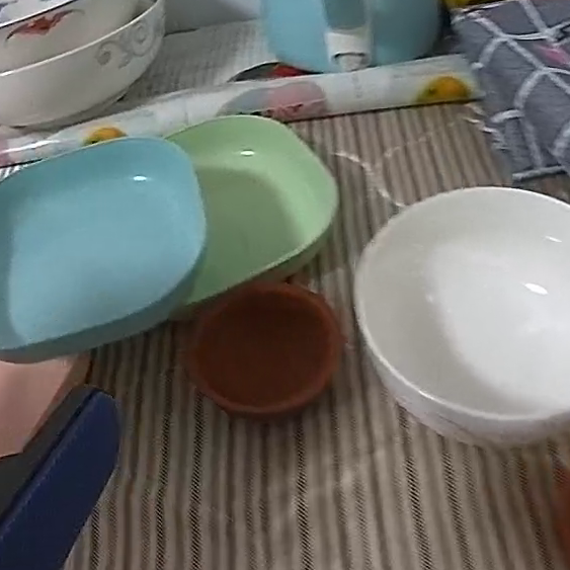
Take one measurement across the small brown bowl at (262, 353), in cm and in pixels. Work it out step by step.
Physical span ≈ 7.1 cm
Opposite edges: (186, 350), (341, 350)
Apparent span = 341 − 186 = 155 px
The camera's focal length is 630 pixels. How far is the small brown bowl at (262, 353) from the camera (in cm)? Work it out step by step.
Distance from the camera = focal length × physical span / apparent span = 630 × 7.1 / 155 = 28.9 cm
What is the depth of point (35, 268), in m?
0.306
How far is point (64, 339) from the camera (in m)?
0.240
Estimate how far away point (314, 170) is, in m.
0.359
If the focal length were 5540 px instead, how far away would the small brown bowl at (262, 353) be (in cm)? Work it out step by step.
Distance from the camera = focal length × physical span / apparent span = 5540 × 7.1 / 155 = 253.8 cm
